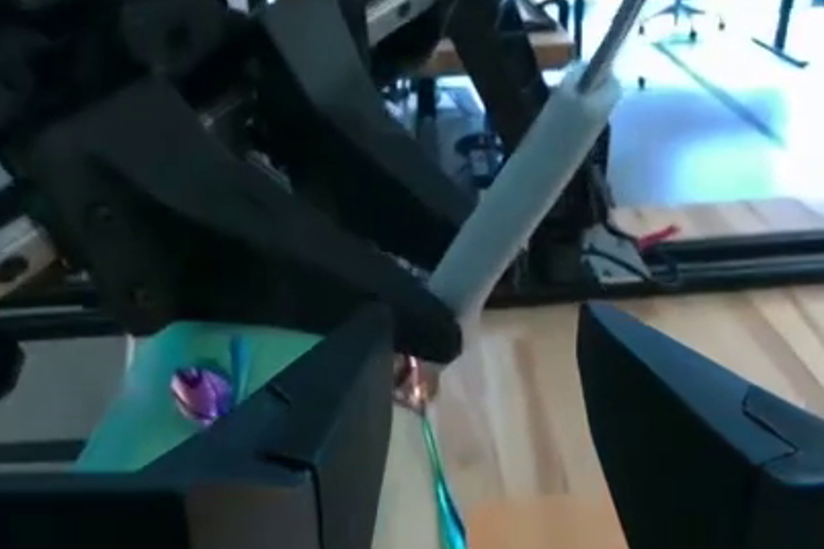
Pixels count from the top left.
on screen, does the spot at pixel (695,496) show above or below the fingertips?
below
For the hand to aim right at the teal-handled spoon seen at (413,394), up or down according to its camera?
down
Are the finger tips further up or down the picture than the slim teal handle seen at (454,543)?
up
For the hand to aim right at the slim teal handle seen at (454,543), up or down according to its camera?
down
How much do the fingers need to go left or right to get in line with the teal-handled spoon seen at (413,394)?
left by 3.2 centimeters
